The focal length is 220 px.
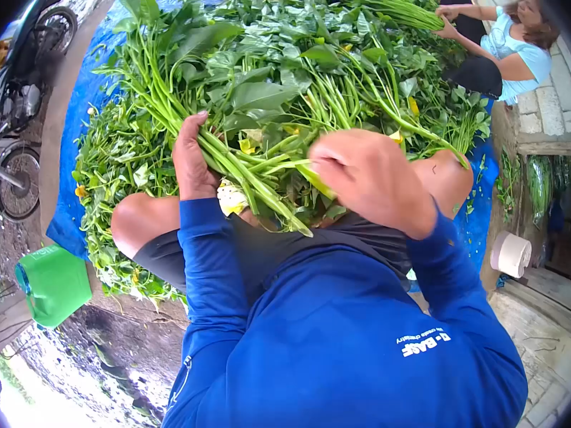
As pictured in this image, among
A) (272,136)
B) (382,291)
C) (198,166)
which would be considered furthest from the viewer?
(272,136)

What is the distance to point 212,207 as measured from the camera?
340mm

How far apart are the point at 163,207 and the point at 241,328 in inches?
9.27

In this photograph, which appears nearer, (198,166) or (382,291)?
(382,291)

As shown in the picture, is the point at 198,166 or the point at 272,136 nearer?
the point at 198,166

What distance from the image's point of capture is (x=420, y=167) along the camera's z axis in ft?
1.291

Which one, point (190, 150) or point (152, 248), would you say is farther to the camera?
point (152, 248)

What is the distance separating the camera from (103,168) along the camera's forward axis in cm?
49.5

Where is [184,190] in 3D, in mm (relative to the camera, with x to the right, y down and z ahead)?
(-152, -37, 305)

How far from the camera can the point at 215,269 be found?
0.323 meters

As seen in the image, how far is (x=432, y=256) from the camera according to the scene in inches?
8.80

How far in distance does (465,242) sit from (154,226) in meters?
1.251

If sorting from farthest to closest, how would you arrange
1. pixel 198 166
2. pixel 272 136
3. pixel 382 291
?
pixel 272 136, pixel 198 166, pixel 382 291

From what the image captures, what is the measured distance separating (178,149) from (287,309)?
0.913ft

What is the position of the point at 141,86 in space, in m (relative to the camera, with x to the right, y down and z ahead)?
(-0.261, -0.235, 0.284)

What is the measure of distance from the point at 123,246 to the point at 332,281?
0.354 metres

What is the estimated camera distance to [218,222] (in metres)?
0.337

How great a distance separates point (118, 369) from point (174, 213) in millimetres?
1908

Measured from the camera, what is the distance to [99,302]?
737 mm

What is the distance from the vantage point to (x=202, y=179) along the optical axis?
1.034 ft

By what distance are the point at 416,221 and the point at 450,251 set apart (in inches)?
2.97

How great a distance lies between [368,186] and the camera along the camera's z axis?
0.196 metres

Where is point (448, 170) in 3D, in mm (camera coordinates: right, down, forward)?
(330, -92, 348)
